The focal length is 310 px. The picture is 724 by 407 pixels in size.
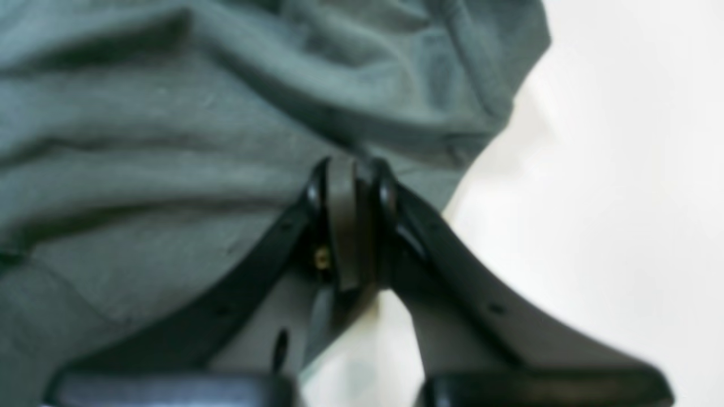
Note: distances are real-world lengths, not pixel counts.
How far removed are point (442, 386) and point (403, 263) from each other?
50mm

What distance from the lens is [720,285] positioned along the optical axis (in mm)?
131

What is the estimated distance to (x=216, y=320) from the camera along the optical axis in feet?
0.178

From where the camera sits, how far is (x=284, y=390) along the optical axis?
38mm

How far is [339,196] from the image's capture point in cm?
9.1

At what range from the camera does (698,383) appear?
0.128 metres

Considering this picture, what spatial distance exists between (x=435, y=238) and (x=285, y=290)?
0.125 feet

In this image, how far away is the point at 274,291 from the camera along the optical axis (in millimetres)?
64

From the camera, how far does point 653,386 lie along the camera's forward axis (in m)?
0.038

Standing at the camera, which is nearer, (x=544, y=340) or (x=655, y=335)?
(x=544, y=340)

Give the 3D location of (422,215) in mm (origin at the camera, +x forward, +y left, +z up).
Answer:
(87, -17, -3)

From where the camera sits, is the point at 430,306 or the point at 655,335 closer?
the point at 430,306

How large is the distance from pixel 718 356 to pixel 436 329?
151mm

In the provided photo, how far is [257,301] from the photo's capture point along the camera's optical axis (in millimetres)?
59

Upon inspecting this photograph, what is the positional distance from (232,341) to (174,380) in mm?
12

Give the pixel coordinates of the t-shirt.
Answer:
[170, 112]

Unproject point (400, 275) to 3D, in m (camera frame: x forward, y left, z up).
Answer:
(0.091, -0.011, -0.021)

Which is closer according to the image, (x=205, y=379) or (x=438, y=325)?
(x=205, y=379)
